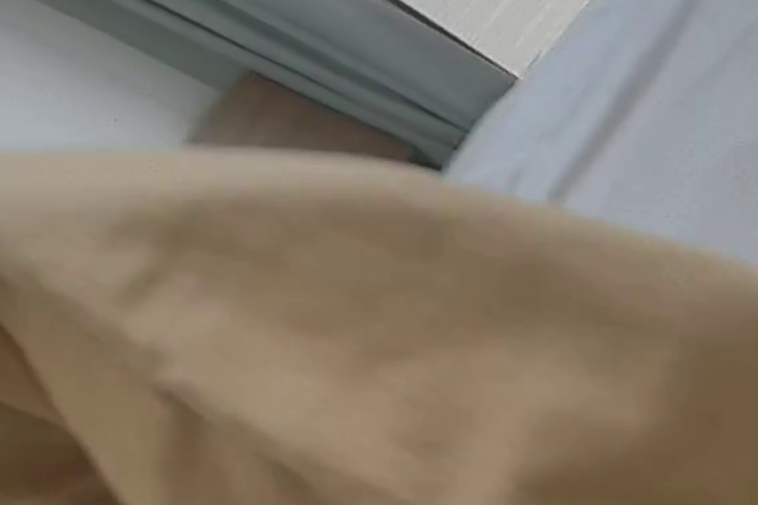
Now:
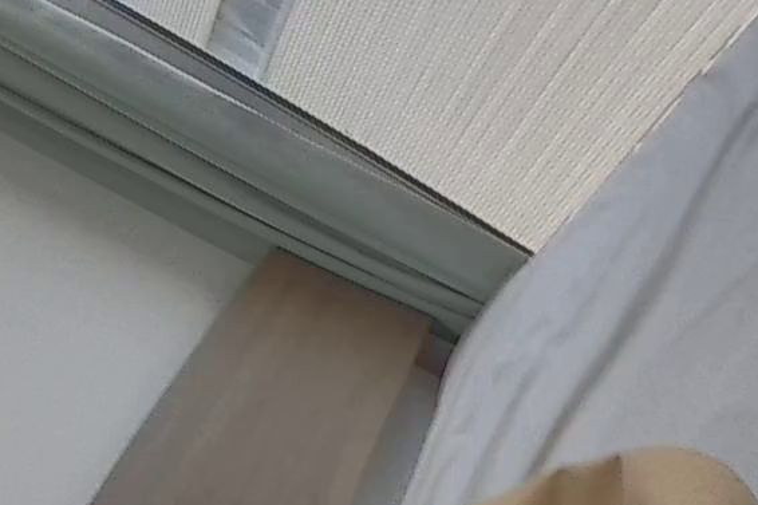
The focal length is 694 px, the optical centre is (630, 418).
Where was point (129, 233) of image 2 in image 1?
[95, 64]
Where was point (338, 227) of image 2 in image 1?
[316, 47]
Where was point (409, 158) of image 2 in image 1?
out of view
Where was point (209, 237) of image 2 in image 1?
[180, 66]
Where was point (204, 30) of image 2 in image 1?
out of view
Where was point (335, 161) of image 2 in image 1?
out of view
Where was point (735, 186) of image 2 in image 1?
out of view
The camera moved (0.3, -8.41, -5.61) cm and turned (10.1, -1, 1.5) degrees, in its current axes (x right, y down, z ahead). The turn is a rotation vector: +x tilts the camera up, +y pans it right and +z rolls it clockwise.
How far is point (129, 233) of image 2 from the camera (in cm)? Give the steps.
Same point in image 1: (95, 64)
Lens distortion: too large to triangulate
Estimated depth ≈ 126.6 cm
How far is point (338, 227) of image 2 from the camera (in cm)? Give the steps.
Same point in image 1: (316, 47)
Lens distortion: too large to triangulate
Estimated depth ≈ 131.8 cm
